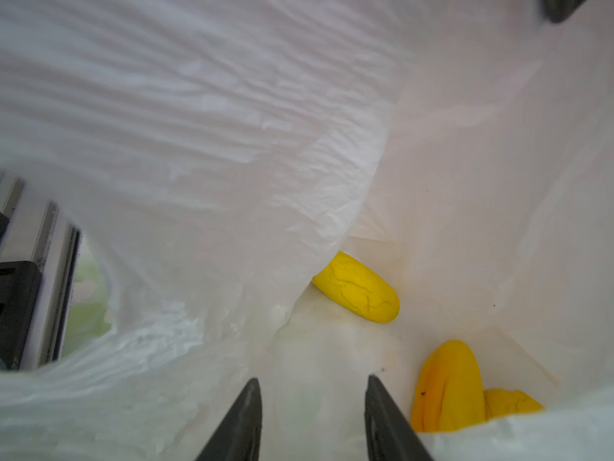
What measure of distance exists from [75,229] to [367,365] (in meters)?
0.319

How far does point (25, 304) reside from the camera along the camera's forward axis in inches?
7.90

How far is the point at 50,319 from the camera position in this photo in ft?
0.672

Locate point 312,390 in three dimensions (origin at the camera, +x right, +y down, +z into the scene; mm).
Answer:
(5, 133, 222)

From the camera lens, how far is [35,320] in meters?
0.200

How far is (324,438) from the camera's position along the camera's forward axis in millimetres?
200

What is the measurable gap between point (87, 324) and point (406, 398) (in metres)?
0.289

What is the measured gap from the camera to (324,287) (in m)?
0.281

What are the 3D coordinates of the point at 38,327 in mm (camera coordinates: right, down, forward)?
(-205, 69, 198)

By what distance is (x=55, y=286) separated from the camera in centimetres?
22.2

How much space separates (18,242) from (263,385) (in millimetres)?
249

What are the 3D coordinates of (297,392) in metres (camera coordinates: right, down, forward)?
(-0.008, 0.131, 0.218)

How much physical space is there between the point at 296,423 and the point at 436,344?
0.615 feet

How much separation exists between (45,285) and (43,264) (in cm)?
2.2

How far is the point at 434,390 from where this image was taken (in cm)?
22.5

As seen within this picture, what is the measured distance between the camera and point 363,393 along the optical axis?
9.19 inches

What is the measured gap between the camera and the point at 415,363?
0.887 ft
